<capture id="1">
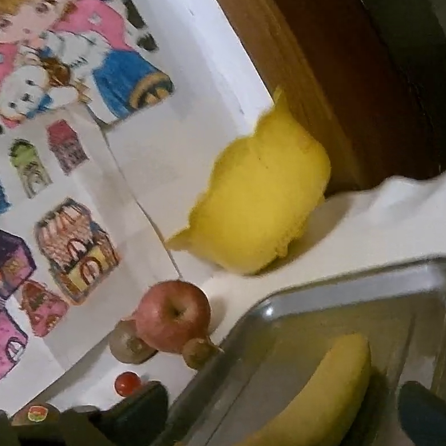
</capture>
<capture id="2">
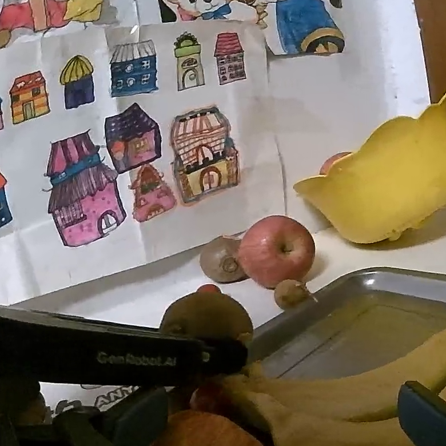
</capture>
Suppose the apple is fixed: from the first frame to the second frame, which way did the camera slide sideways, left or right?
Left
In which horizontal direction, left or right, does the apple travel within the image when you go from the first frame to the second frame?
Right
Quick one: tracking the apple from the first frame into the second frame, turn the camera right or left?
Right
